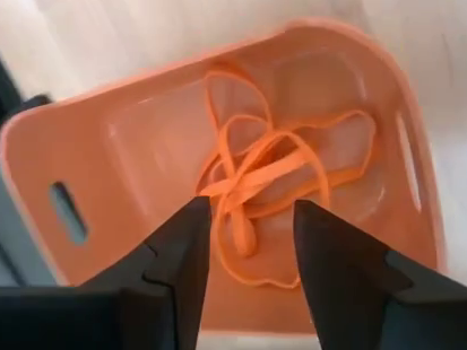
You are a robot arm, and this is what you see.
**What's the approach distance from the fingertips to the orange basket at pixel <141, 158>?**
8.7 cm

